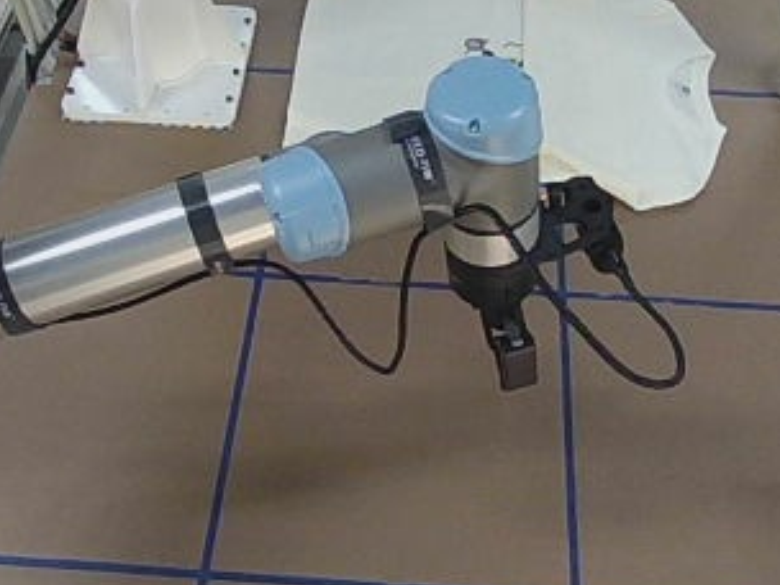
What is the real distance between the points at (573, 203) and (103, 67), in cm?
96.1
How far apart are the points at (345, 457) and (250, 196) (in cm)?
45.2
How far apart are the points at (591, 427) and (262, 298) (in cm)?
44.5
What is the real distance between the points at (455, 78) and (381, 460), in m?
0.581
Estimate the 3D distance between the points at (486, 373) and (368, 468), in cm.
19.3
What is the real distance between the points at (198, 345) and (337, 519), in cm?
29.2
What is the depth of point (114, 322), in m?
1.214
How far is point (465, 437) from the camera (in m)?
1.116
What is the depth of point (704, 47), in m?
1.509
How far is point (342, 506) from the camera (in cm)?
106.5
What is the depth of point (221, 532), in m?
1.049
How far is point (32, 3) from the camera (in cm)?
137.5
